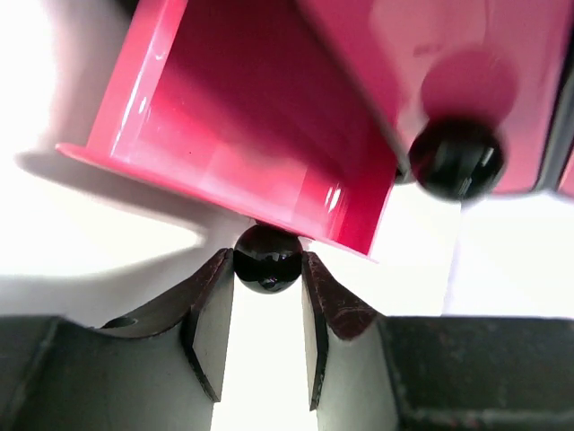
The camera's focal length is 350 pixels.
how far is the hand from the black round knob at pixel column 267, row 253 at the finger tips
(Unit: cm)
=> approximately 0.9 cm
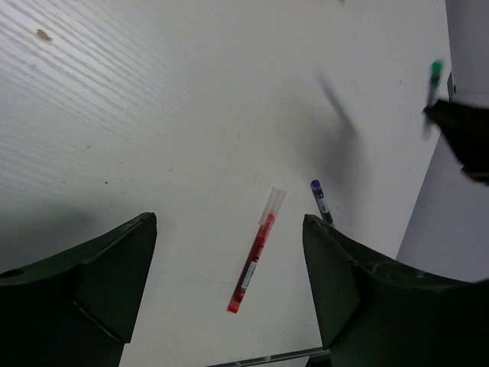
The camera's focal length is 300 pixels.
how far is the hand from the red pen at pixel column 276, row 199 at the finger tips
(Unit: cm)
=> approximately 19.0 cm
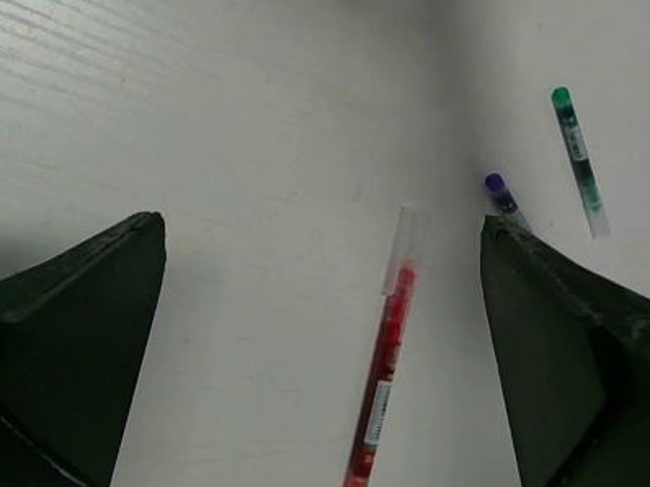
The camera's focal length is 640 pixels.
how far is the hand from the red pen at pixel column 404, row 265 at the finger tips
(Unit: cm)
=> approximately 17.3 cm
